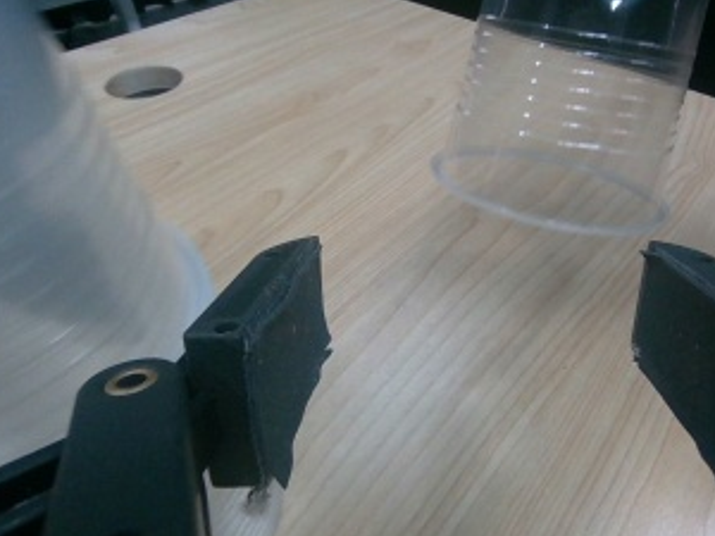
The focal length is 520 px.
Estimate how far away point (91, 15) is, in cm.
177.9
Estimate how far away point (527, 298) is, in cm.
22.7
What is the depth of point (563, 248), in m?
0.25
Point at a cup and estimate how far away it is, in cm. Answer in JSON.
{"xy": [554, 156], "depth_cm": 12.7}
